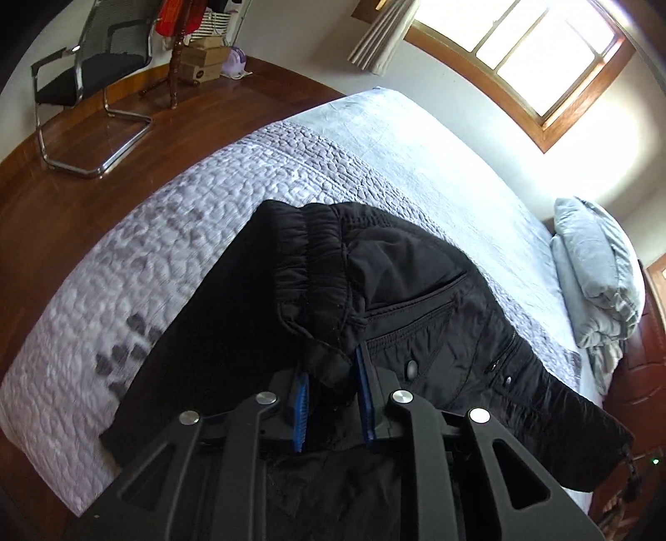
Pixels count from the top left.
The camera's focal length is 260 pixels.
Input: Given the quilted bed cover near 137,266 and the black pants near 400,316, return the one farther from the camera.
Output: That would be the quilted bed cover.
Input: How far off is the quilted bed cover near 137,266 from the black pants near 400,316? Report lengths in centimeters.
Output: Just about 27.7 cm.
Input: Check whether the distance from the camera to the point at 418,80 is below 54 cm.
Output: No.
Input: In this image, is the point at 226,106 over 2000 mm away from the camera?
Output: No.
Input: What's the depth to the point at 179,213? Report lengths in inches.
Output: Estimated at 11.4 in.
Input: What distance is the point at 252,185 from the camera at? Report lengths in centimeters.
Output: Its depth is about 36.6 cm.
